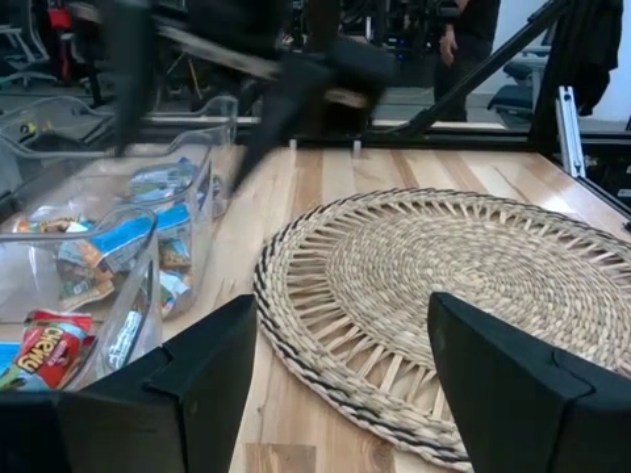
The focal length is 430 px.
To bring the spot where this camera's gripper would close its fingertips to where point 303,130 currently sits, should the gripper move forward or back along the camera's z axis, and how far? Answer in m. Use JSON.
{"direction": "forward", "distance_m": 0.133}

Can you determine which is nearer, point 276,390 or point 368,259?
point 276,390

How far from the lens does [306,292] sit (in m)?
0.36

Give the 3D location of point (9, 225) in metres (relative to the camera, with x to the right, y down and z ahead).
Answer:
(-0.339, -0.013, 0.462)

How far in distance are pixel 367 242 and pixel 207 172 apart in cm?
17.3

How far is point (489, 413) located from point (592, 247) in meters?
0.44

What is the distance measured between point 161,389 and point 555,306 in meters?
0.37

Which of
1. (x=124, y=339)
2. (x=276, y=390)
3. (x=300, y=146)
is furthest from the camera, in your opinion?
(x=300, y=146)

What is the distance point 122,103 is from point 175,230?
15.6 cm

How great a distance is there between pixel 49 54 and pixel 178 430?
4968mm

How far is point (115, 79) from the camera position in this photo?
214 mm

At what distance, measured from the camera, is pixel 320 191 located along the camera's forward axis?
0.56m

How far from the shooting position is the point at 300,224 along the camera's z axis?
1.532 ft

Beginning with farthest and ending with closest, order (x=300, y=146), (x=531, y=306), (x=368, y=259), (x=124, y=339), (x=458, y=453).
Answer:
(x=300, y=146)
(x=368, y=259)
(x=531, y=306)
(x=458, y=453)
(x=124, y=339)

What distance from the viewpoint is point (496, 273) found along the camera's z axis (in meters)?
0.40

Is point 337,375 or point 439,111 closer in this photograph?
point 337,375

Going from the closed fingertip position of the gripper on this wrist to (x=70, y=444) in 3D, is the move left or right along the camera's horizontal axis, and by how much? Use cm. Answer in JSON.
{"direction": "left", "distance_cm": 2.9}

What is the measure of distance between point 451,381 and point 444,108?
2.280ft

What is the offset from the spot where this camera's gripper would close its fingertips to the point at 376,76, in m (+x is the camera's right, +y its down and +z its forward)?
(0.024, -0.105, 0.117)

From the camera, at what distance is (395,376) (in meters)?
0.28

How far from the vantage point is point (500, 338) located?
7.8cm

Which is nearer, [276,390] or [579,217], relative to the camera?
[276,390]

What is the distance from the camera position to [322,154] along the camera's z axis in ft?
2.26

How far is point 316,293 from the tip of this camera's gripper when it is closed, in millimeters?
253

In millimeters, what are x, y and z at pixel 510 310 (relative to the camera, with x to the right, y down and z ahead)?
(160, 61, 350)

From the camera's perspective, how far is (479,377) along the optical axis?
81 millimetres

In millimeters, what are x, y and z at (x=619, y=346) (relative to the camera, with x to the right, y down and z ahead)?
(226, 81, 317)
